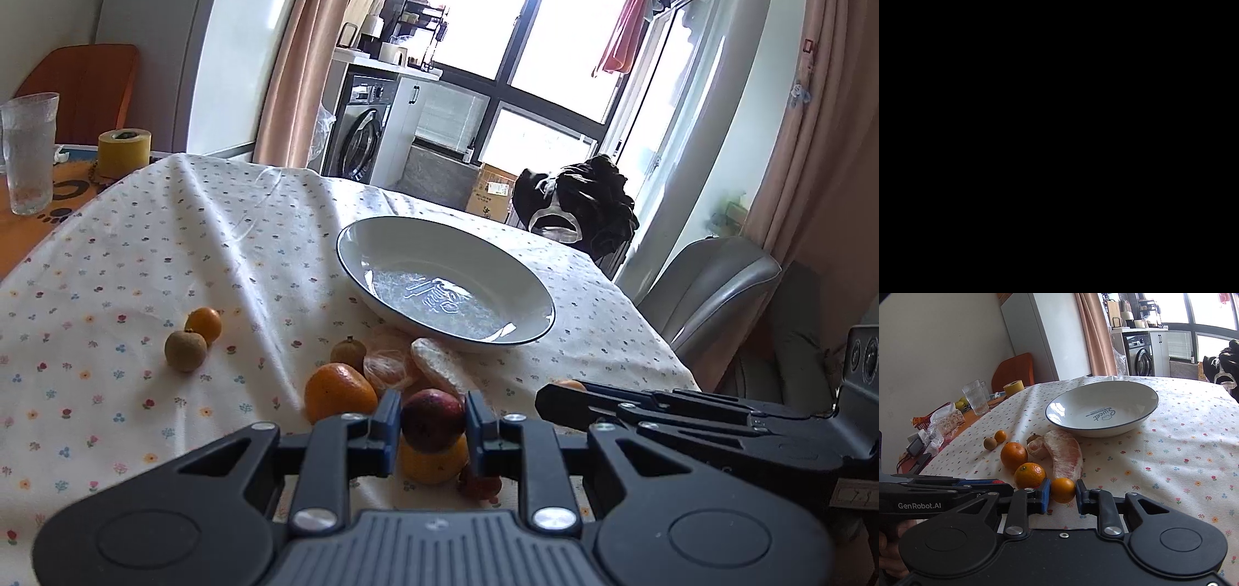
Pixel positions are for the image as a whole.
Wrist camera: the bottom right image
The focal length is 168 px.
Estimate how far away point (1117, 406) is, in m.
0.319
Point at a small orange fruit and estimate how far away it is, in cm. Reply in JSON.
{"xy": [1062, 489], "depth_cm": 12.4}
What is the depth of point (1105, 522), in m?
0.062
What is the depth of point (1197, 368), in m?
1.710
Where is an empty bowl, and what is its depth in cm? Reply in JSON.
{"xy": [1104, 407], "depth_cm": 33.0}
